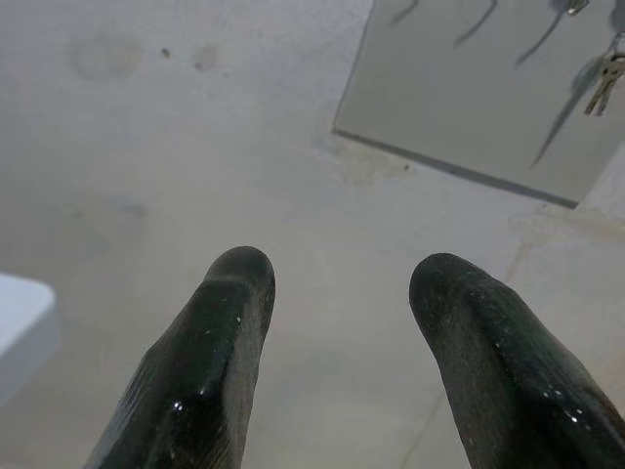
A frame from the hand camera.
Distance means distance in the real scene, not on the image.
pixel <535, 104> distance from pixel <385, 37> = 16.9 centimetres
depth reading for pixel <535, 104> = 40.8 centimetres
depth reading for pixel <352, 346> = 56.5 centimetres
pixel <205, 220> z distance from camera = 48.7 centimetres
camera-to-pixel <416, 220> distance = 47.6 centimetres
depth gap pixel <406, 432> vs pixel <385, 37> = 26.0 centimetres
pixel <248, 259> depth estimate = 9.4 centimetres
